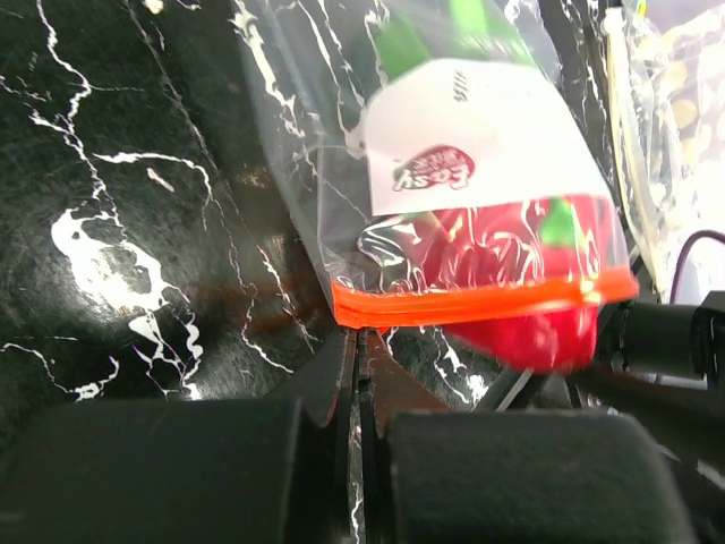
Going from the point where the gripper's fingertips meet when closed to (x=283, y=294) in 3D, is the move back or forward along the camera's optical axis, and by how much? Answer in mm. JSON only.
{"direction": "forward", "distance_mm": 46}

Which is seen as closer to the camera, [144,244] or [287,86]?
[144,244]

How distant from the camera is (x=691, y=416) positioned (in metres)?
0.159

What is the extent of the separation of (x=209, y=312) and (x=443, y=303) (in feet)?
0.302

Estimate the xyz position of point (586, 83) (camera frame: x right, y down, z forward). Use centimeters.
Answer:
(19.5, -16.9, 38.3)

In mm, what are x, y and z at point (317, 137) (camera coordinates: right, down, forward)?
(-22, -65, 207)

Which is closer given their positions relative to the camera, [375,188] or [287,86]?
[375,188]

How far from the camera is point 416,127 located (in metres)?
0.171

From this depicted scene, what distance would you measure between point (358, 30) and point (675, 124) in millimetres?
414

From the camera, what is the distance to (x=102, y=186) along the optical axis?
15.1cm

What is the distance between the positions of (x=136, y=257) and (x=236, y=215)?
4.2 centimetres

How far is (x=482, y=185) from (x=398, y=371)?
3.51 inches

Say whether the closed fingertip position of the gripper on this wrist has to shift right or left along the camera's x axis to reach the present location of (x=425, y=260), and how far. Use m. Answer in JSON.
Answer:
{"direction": "right", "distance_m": 0.023}

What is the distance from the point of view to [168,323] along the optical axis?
165mm

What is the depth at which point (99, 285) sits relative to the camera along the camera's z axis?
150 millimetres

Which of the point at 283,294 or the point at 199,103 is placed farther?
the point at 283,294

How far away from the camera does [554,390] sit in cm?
34.3

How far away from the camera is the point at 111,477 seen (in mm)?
31

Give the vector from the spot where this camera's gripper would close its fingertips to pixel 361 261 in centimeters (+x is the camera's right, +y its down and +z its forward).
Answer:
(0.1, -2.5, 0.7)

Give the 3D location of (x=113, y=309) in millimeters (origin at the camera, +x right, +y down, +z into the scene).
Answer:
(-87, 12, 153)

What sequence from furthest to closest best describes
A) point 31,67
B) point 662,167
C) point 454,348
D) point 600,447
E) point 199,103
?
1. point 662,167
2. point 454,348
3. point 199,103
4. point 31,67
5. point 600,447

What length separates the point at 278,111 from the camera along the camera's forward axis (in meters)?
0.194

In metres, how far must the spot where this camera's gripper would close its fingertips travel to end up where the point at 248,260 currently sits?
0.064

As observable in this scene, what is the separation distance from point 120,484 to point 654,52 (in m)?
0.550

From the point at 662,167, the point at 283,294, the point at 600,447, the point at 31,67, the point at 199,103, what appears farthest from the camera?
the point at 662,167

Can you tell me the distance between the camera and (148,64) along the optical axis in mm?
161

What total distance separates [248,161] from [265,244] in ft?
0.116
